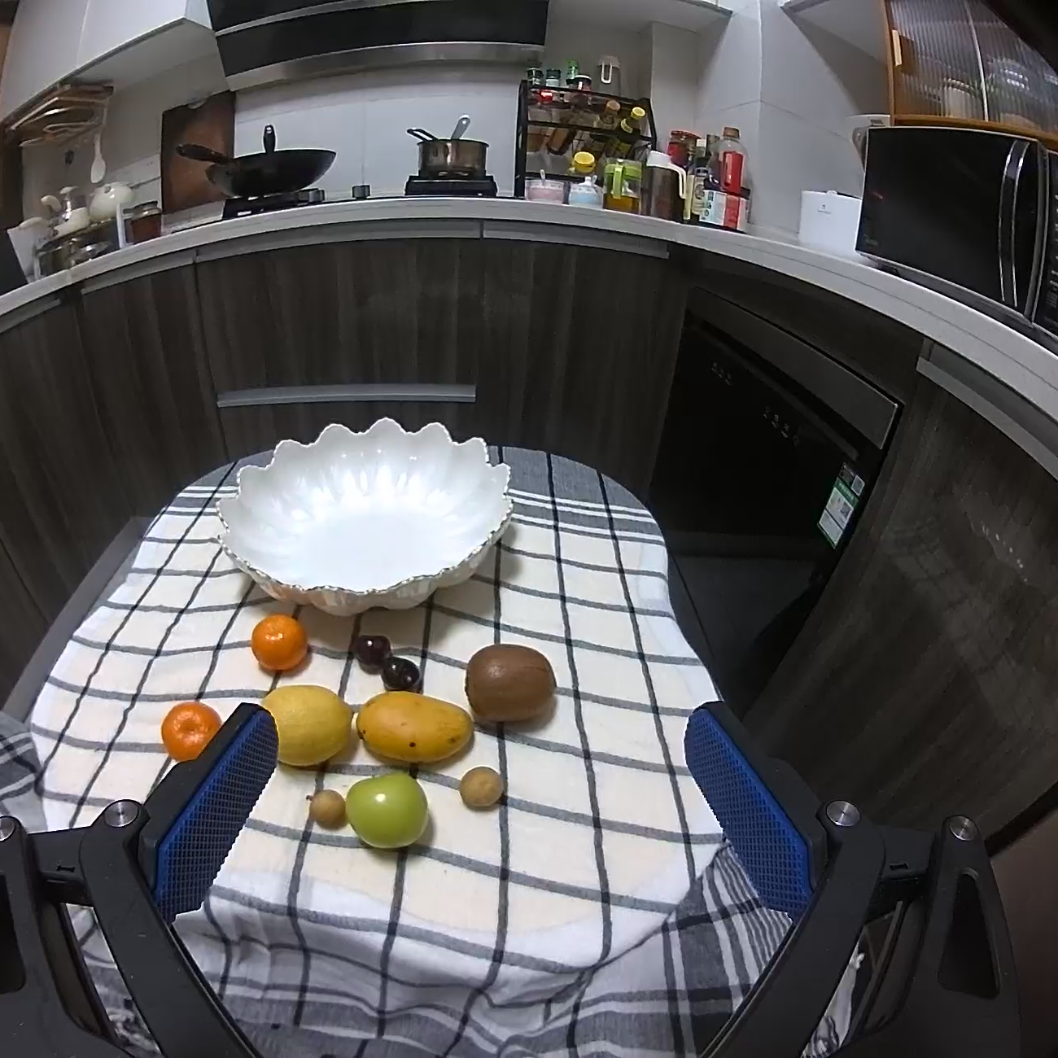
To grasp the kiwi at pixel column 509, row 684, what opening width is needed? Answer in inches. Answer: 2.5 in.
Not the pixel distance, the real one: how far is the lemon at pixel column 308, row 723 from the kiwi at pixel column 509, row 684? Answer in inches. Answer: 5.3 in.
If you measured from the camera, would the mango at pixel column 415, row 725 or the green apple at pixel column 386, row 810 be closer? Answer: The green apple.
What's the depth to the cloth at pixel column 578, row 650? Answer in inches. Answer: 16.0 in.
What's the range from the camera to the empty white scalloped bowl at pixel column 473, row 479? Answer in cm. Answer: 52.9 cm.
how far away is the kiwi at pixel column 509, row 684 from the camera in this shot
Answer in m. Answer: 0.329 m.
